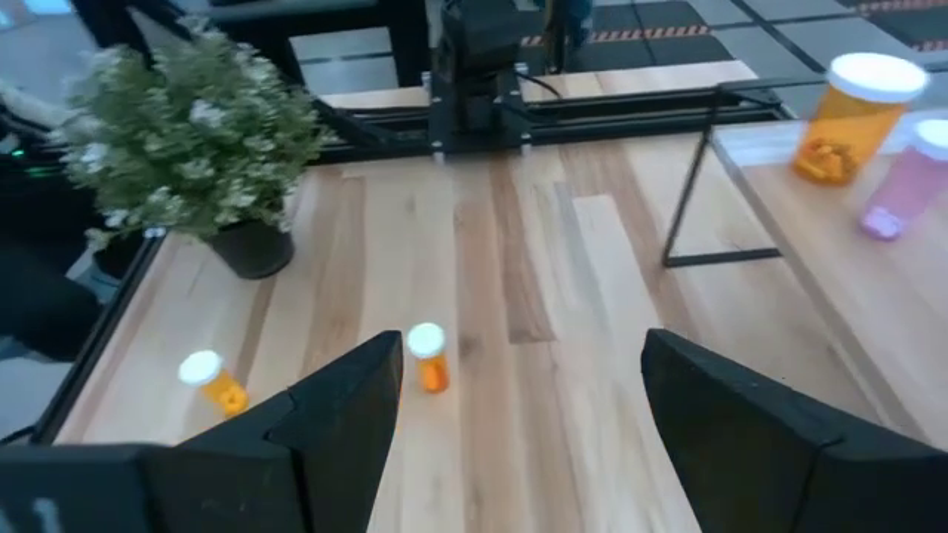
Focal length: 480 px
**Panning a tight window horizontally from the white-capped pink bottle at (x=910, y=190) toward the small orange medicine bottle at (x=425, y=335): is that a pan to the right or left?**
left

**In the camera's view, which direction should the gripper travel to get farther from the small orange medicine bottle at (x=425, y=335), right or left?**
right

**A crop window starts centred on the image; to move it farther from the white-capped pink bottle at (x=910, y=190), should it slide right or left?**
left

**In image coordinates where y increases downward, which object has the smaller y value: the white-capped pink bottle at (x=910, y=190) or the small orange medicine bottle at (x=425, y=335)?**
the white-capped pink bottle

